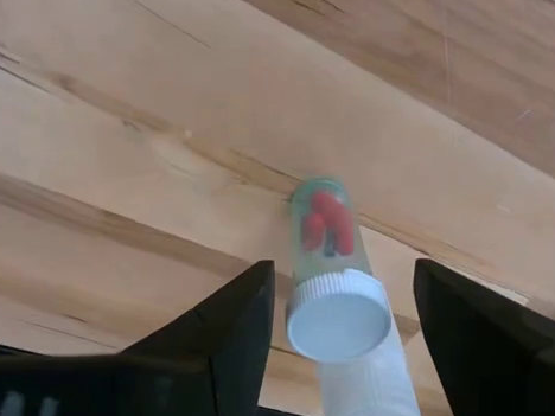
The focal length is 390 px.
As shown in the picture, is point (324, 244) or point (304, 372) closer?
point (324, 244)

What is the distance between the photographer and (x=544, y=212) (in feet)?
0.499

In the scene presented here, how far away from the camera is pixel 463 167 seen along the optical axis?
14.1 centimetres

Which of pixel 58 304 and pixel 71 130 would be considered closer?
pixel 71 130

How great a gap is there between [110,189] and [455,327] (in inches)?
4.87

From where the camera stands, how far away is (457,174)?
0.142 meters

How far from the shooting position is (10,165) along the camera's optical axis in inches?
5.55

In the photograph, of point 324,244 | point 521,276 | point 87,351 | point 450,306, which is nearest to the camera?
point 450,306

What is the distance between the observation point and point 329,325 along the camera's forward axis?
97mm

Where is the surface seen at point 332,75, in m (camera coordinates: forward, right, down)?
(0.123, 0.018, -0.043)

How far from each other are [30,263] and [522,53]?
20.0 centimetres

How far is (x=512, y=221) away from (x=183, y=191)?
0.445 feet

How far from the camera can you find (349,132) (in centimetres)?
13.3

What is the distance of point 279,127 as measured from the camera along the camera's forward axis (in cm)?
13.3

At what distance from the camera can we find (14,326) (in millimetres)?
187

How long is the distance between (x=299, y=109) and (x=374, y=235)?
0.062 m

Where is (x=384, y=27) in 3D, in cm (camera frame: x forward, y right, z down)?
(11.5, 3.3, -5.5)

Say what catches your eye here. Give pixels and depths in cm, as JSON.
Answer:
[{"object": "bottle", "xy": [332, 298], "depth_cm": 9.2}]
